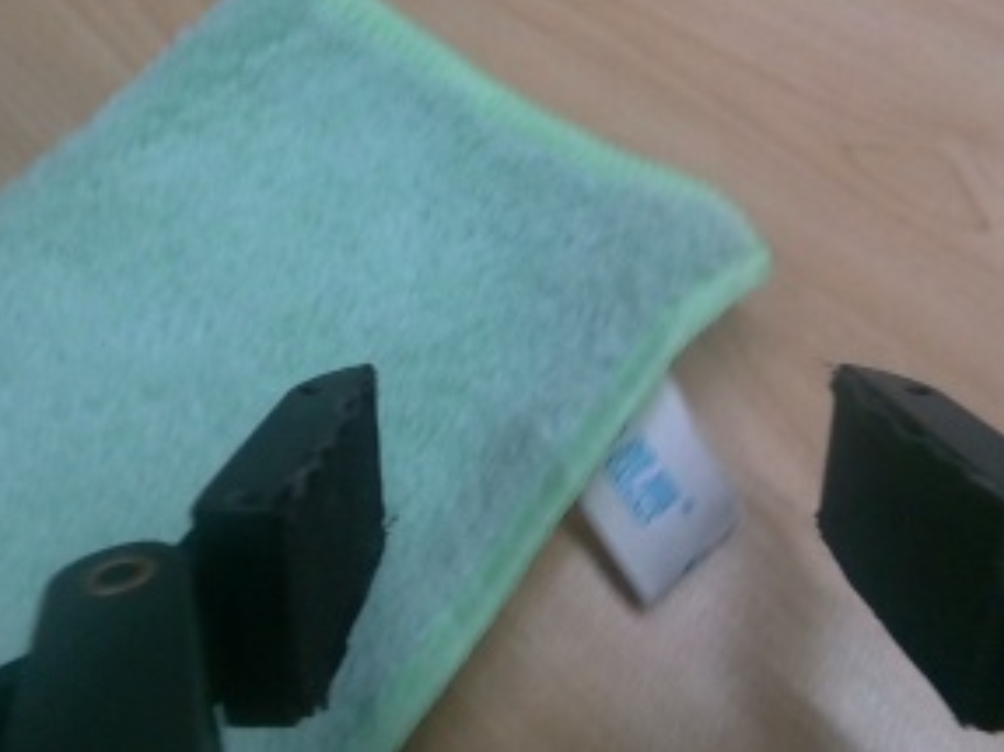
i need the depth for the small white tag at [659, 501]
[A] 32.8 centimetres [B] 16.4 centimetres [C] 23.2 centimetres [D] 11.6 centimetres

D

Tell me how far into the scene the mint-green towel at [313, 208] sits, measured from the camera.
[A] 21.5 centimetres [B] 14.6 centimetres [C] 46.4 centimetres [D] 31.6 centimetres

B

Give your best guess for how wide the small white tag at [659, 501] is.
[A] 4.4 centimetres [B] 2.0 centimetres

B

